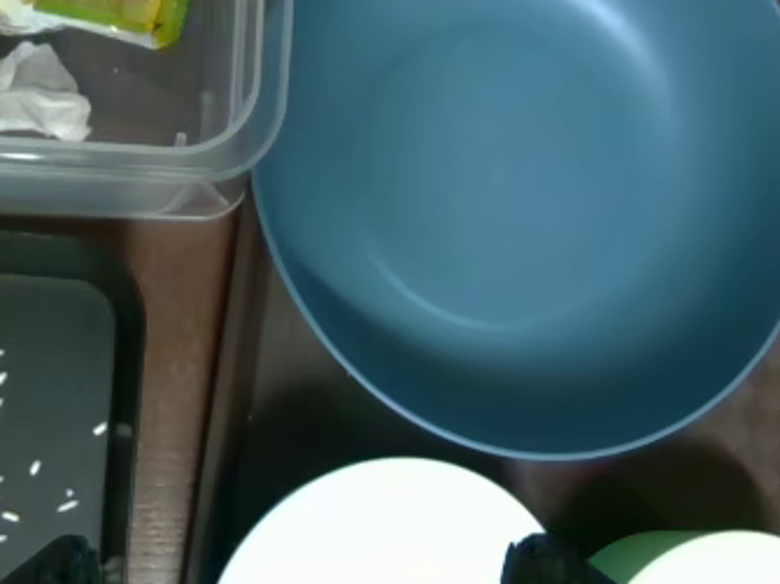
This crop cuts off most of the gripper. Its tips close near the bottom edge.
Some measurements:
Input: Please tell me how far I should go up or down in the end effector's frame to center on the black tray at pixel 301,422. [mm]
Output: down 85
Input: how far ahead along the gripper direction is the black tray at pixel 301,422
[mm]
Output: 157
